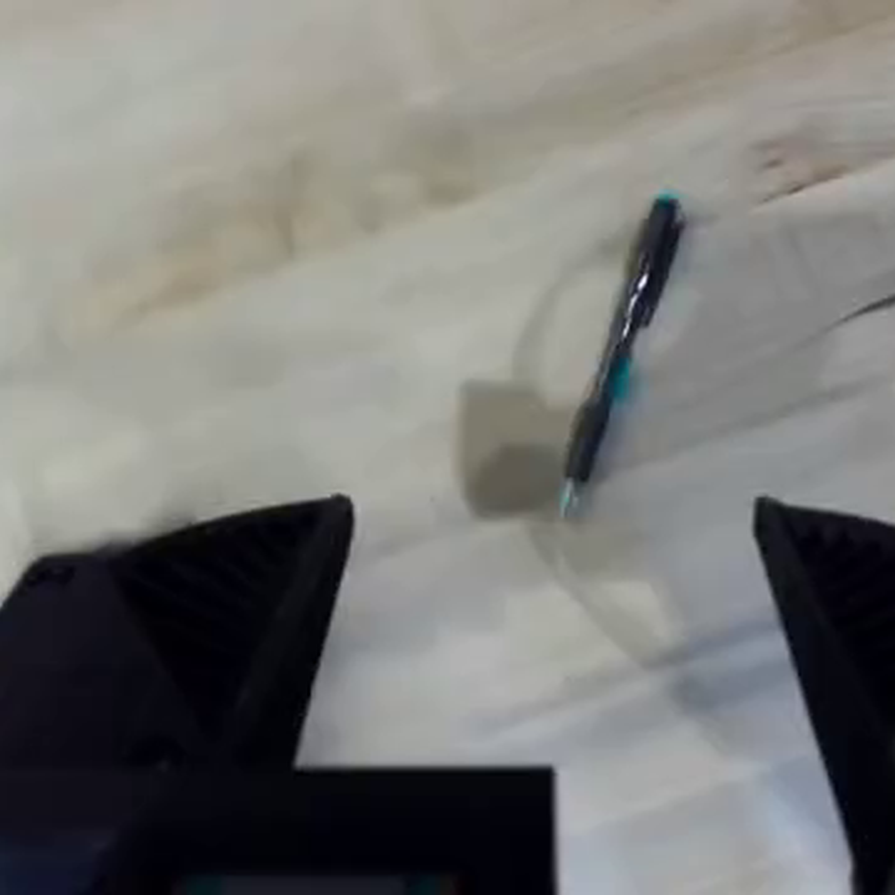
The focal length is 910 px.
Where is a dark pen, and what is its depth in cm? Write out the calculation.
Location: (620, 361)
Endpoints: (566, 512), (673, 196)
Span in pixels = sqrt((673 - 566)^2 + (512 - 196)^2) = 334 px
Real span: about 14.4 cm
Depth = focal length * real span / span in pixels = 910 * 14.4 / 334 = 39.2 cm
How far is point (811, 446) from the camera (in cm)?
39.8
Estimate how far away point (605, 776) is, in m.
0.413
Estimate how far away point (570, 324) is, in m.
0.400
